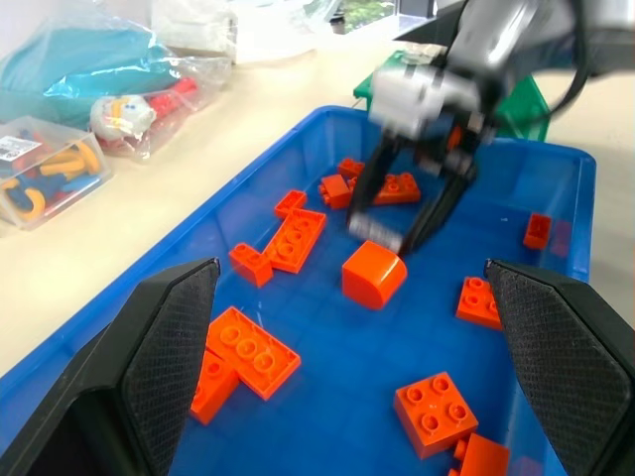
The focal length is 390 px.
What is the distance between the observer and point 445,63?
239 mm

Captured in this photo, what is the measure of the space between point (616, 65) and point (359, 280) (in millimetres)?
209

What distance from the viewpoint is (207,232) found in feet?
0.84

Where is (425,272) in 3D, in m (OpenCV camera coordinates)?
(0.076, 0.020, 0.273)

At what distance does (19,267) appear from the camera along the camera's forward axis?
321 mm

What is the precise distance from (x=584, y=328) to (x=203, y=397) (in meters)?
0.18

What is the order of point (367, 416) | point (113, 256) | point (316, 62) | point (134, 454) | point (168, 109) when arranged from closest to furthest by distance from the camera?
point (134, 454)
point (367, 416)
point (113, 256)
point (168, 109)
point (316, 62)

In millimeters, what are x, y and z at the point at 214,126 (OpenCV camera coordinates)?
(-125, -144, 478)

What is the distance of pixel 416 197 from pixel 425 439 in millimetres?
199

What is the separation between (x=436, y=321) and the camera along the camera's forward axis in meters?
0.24

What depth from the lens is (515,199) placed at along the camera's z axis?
1.020 ft

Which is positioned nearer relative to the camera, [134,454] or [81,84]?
[134,454]

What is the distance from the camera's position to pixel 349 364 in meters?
0.23

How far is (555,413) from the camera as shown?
0.238ft

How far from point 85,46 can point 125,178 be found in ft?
0.61

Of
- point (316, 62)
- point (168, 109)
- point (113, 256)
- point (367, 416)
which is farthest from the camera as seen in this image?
point (316, 62)

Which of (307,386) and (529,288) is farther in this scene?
(307,386)

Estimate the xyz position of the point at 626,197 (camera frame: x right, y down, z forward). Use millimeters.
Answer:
(261, -39, 322)

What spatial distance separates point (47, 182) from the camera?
0.36 metres

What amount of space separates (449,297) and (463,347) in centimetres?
3.7

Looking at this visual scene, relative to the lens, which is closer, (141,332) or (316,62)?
(141,332)

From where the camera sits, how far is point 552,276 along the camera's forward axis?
3.23 inches

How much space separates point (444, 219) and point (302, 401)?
144mm
